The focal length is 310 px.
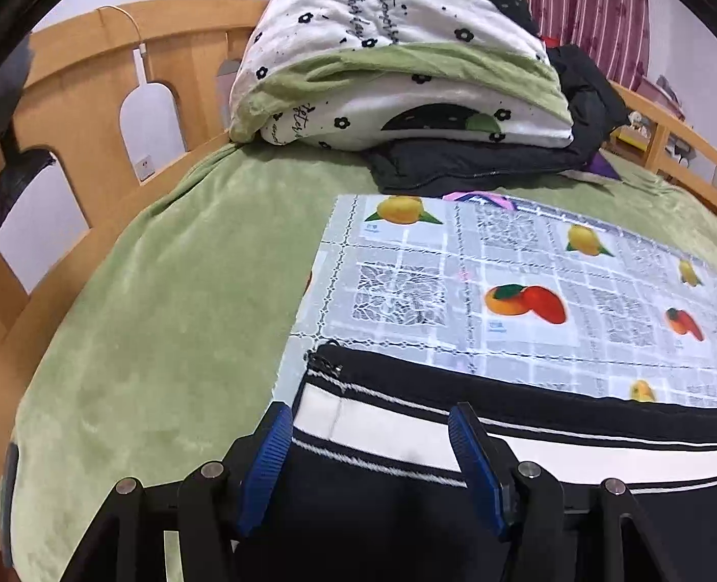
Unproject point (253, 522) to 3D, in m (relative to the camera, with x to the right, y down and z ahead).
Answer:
(-0.026, 0.053, 0.056)

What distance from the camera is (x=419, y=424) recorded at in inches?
6.80

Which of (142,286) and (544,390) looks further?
(142,286)

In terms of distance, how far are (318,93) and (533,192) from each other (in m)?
0.374

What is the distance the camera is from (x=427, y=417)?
0.176 meters

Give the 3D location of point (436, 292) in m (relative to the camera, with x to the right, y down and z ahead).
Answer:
(0.069, 0.000, 0.274)

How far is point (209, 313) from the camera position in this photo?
0.270 metres

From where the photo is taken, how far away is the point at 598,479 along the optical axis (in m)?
0.136

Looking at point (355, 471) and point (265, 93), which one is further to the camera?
point (265, 93)

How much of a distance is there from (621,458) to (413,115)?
0.483 m

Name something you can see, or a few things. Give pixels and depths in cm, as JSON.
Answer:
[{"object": "green bedspread", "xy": [171, 306], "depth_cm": 27.9}, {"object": "folded floral quilt", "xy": [401, 65], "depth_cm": 36.0}]

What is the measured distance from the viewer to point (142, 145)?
39.26 inches

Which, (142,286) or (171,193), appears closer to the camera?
(142,286)

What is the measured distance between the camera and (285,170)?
0.492 metres

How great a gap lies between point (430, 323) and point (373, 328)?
4.7 centimetres

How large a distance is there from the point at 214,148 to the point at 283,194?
27.7 cm

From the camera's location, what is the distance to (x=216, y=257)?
0.331 metres

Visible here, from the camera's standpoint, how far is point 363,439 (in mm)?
167
